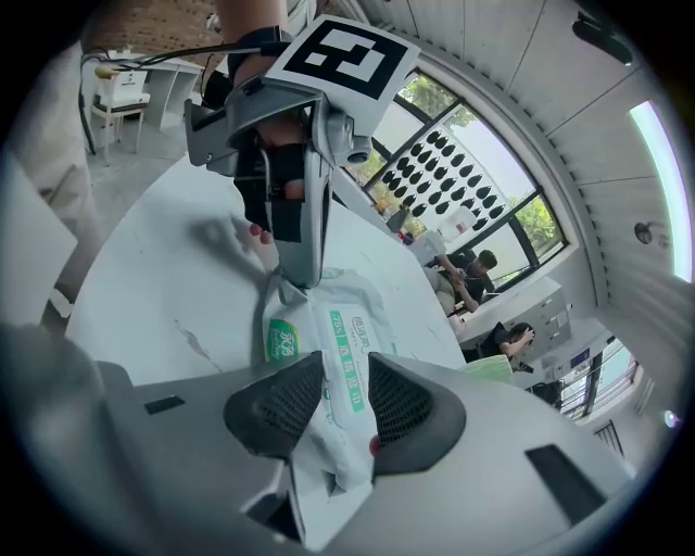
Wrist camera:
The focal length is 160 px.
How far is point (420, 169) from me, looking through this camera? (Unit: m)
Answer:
2.058 metres.
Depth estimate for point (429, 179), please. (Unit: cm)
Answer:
205.1 centimetres.
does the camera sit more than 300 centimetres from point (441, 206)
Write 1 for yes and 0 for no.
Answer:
0
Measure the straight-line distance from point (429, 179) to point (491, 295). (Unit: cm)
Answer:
199.9 centimetres.
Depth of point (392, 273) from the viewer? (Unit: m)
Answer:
0.372 metres.
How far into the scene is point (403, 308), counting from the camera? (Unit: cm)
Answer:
31.4 centimetres.
